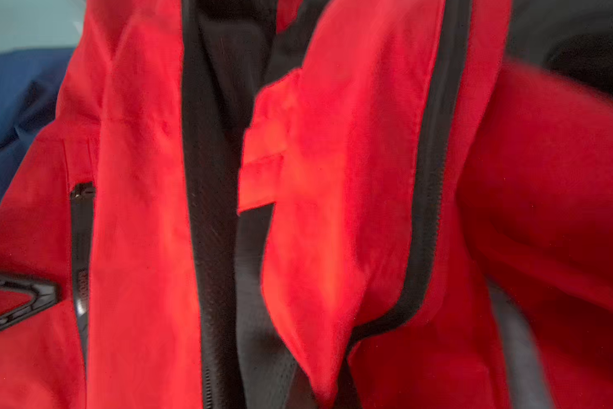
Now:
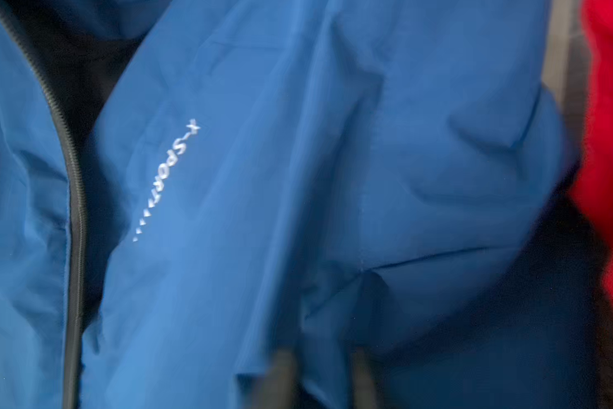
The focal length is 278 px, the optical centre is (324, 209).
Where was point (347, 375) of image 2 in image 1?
moved
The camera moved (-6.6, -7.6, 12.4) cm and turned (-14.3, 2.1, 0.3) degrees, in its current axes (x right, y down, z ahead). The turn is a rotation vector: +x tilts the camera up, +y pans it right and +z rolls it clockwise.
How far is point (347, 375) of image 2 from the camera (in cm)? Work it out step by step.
Match in image 1: it moved, so can't triangulate
Depth: about 7.7 cm
